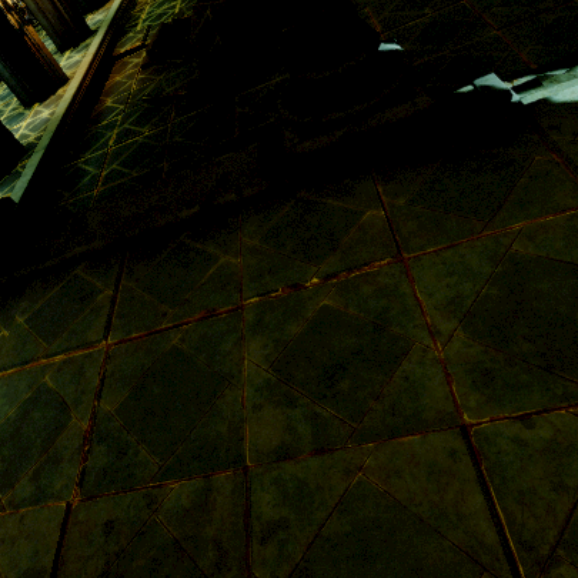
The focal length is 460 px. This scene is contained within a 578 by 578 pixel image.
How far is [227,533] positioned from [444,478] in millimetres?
1059

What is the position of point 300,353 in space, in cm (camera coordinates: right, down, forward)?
(5, 38, 277)

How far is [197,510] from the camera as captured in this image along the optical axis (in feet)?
7.84

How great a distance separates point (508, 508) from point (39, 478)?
2624 mm

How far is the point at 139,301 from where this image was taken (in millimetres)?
3533

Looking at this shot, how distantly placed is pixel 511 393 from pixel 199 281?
7.10 ft

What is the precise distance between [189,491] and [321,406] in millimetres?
844

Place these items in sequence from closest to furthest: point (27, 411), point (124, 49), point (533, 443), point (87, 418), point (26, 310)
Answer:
point (533, 443), point (87, 418), point (27, 411), point (26, 310), point (124, 49)

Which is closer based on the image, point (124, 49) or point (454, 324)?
point (454, 324)

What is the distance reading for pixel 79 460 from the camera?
9.23 feet

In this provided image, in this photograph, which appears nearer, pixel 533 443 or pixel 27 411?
pixel 533 443

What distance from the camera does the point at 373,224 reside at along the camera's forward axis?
316cm

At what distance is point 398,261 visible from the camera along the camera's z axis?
2.94 meters

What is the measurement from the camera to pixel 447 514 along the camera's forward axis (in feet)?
6.60

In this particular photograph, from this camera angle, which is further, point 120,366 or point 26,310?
point 26,310

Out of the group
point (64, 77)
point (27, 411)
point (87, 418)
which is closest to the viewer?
point (87, 418)

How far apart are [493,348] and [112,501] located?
223 cm

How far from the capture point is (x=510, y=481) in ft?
6.73

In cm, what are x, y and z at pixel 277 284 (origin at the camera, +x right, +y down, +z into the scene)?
(-9, -3, 311)

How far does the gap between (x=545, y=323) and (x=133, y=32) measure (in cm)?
1204

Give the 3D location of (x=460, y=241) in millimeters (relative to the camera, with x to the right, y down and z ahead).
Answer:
(1033, -296, 2883)

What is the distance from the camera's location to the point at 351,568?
1999mm

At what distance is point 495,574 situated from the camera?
185 cm
